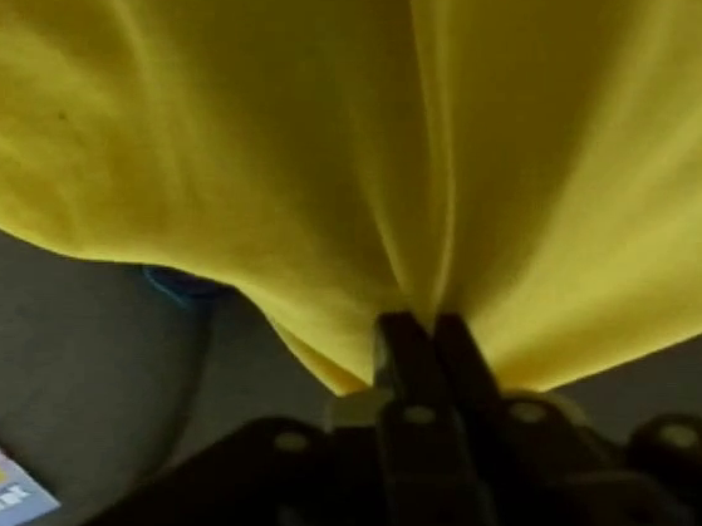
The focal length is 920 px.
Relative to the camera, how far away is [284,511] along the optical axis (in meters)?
0.11

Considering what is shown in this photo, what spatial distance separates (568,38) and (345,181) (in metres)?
0.04

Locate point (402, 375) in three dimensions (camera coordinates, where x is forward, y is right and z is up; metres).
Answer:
(0.145, 0.008, -0.018)

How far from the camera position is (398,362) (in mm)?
150

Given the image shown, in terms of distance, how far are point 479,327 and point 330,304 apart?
0.087 feet

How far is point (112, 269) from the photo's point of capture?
627mm

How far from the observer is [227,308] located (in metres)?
0.73

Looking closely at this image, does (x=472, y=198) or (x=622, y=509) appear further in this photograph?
(x=472, y=198)

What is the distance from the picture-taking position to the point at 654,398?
59.0 cm

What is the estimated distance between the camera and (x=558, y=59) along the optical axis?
6.41 inches

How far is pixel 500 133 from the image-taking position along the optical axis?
0.16 metres

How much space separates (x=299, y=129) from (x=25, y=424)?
0.51 m

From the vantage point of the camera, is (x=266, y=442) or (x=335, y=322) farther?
(x=335, y=322)

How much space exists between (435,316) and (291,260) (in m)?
0.03

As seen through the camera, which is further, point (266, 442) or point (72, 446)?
point (72, 446)

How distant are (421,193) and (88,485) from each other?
0.56 m

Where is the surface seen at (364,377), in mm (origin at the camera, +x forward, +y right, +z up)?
(173, 2, -21)

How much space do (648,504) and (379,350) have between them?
0.06 metres

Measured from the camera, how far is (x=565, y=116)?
162 mm

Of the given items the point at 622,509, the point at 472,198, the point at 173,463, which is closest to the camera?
the point at 622,509

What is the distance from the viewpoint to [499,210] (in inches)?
6.37

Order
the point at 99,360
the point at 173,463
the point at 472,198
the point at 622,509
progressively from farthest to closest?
the point at 173,463
the point at 99,360
the point at 472,198
the point at 622,509

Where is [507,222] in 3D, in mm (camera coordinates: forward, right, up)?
(162, 27, 7)
